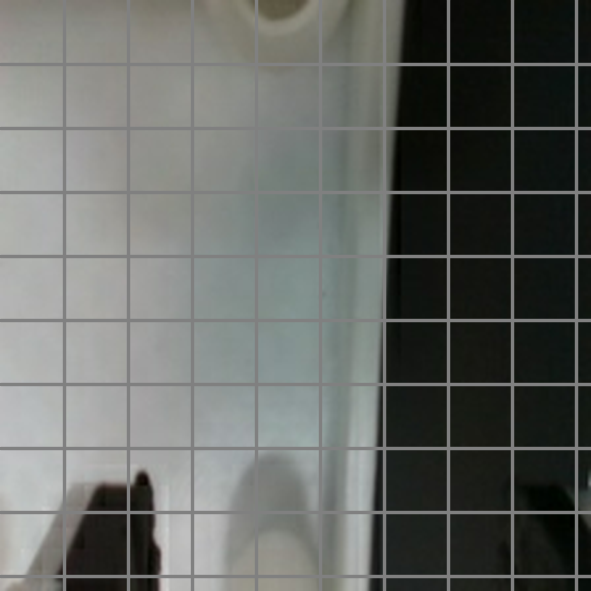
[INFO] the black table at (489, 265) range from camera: 0.129 m
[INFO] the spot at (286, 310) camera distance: 0.126 m
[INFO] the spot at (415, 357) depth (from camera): 0.133 m
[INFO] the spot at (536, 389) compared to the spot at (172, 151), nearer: the spot at (172, 151)
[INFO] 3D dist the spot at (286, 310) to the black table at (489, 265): 0.063 m
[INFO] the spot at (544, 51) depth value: 0.118 m
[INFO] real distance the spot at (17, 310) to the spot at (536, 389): 0.162 m
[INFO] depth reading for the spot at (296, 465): 0.136 m
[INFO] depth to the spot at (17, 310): 0.123 m
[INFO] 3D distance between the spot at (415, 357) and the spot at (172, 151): 0.081 m
